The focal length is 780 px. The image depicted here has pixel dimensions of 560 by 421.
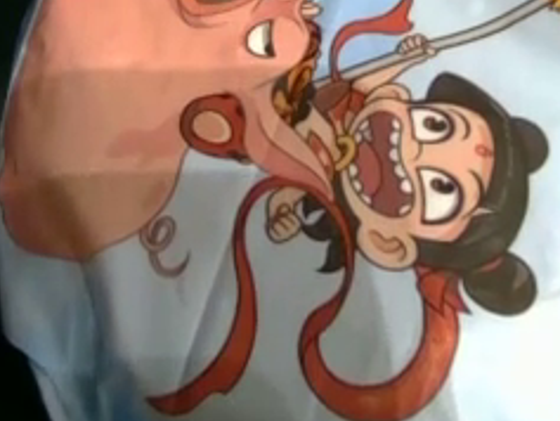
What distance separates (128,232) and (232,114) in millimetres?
19

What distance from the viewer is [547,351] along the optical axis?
0.09 metres

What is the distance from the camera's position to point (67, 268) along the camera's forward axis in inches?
3.62

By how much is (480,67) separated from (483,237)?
0.069 feet

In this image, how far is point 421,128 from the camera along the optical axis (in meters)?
0.09

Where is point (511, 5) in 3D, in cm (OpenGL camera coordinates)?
(2.8, 2.5, -9.3)

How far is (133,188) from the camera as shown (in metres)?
0.09

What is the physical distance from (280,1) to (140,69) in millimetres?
20

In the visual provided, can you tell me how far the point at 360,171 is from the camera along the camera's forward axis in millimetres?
89

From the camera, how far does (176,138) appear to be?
9.3 cm

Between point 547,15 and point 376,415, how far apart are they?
51 millimetres

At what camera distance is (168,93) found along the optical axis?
0.10 metres

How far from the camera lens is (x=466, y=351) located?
83 mm

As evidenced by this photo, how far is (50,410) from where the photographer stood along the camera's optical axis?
9.0 cm

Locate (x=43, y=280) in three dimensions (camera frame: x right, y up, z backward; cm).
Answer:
(-2.9, -0.8, -9.3)

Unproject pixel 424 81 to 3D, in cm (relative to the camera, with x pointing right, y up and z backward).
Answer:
(1.7, 1.6, -9.2)
